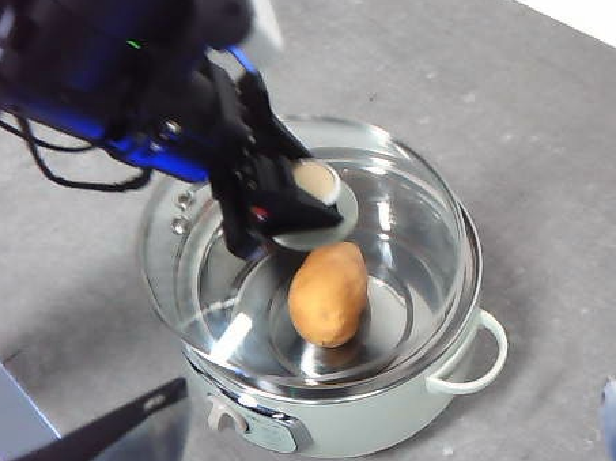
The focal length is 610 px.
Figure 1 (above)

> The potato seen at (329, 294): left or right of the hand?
left
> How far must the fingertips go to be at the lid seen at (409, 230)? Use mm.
422
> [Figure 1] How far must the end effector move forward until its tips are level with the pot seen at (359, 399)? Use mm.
243
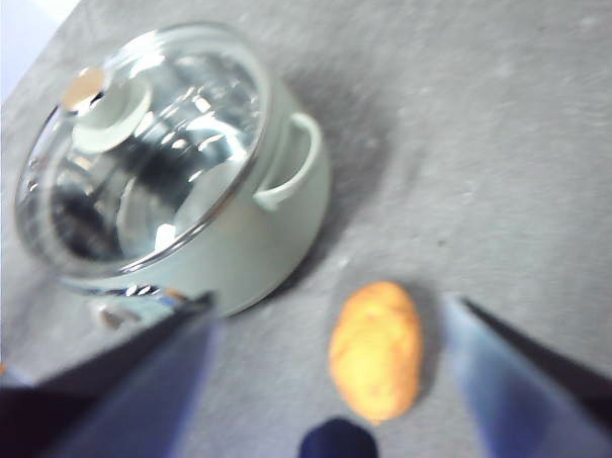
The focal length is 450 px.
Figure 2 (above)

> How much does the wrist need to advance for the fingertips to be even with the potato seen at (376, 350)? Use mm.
137
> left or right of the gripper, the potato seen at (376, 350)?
right
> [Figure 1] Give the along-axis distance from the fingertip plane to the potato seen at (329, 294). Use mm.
342
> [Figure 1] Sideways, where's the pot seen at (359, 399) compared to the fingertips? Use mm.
left by 26
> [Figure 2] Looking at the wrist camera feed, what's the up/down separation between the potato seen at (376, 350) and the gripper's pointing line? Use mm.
down by 123
